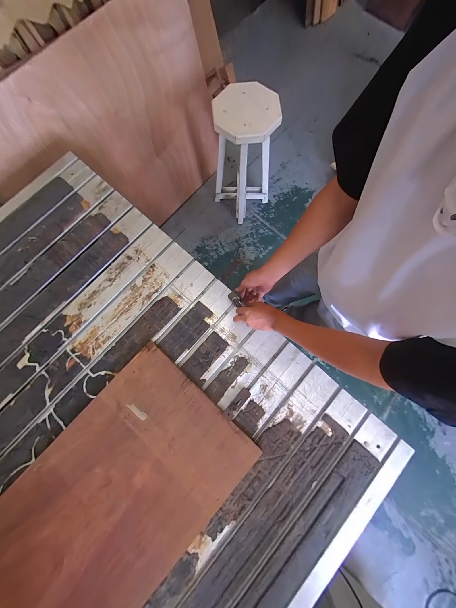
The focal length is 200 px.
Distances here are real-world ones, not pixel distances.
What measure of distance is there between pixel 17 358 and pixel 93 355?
0.240 meters

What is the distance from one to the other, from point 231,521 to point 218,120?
4.717ft

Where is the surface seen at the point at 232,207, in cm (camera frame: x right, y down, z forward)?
(3.4, -72.6, 150.5)

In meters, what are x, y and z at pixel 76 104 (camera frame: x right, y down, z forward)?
(-0.650, -0.853, 0.853)

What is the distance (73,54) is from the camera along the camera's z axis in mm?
721

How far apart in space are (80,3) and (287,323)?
151.2 centimetres

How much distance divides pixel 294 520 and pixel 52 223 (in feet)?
3.871

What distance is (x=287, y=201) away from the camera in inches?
61.73

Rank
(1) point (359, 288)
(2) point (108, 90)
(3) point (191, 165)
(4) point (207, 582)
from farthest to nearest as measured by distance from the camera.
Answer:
(3) point (191, 165), (2) point (108, 90), (4) point (207, 582), (1) point (359, 288)

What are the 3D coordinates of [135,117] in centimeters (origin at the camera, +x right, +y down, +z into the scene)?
(-47.8, -96.0, 102.4)

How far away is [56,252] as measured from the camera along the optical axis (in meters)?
0.680

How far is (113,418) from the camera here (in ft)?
1.846

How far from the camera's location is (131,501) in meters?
0.530

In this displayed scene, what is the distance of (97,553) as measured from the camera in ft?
1.652

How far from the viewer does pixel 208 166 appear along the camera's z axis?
1572mm

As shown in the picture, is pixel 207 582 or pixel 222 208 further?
pixel 222 208

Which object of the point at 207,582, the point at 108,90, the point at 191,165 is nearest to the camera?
the point at 207,582

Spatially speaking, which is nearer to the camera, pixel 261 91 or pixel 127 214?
pixel 127 214

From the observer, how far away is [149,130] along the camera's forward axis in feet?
3.674

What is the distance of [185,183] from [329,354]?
162.3cm

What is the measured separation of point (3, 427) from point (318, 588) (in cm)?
95.2

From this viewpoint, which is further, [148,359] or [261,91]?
[261,91]

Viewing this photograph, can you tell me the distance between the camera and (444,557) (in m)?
1.144
